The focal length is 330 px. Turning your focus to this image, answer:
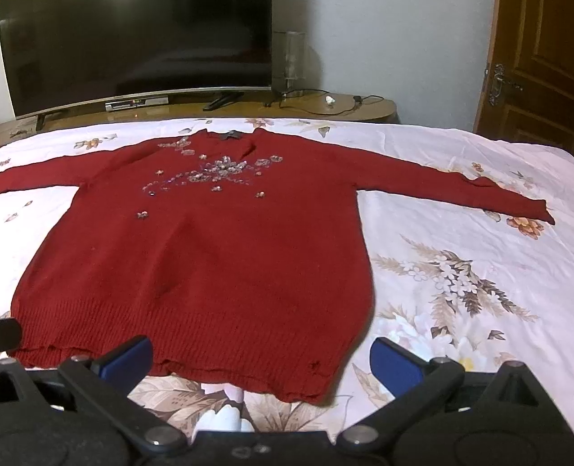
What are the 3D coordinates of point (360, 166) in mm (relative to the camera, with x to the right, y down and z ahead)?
(123, -112, 540)

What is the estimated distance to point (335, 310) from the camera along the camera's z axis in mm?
289

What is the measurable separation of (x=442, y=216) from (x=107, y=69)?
1.204m

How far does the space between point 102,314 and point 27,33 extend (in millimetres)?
1363

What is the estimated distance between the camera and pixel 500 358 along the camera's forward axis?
25.4 cm

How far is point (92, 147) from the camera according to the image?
604mm

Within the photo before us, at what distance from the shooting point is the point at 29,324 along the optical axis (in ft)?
0.791

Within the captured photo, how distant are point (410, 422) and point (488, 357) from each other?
266 mm

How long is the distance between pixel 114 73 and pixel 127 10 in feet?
0.839

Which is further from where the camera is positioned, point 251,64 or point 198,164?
point 251,64

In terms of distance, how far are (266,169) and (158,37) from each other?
2.757 ft

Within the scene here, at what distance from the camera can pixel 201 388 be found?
0.224 m

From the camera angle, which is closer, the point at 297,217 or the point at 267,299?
the point at 267,299

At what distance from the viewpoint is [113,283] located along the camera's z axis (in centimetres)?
29.9

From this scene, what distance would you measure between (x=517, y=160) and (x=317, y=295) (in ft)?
2.297

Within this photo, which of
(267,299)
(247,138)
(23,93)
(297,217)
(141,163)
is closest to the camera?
(267,299)

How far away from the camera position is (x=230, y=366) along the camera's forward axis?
23.8cm

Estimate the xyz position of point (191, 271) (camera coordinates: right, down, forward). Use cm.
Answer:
(-9.5, 3.8, 32.1)

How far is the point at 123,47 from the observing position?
38.00 inches

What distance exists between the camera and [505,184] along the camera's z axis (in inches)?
21.87

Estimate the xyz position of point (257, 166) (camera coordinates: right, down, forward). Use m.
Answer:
(-0.047, -0.106, 0.527)

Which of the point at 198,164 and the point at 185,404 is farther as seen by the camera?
the point at 198,164

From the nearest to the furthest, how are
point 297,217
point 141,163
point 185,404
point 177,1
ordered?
point 185,404 < point 297,217 < point 141,163 < point 177,1
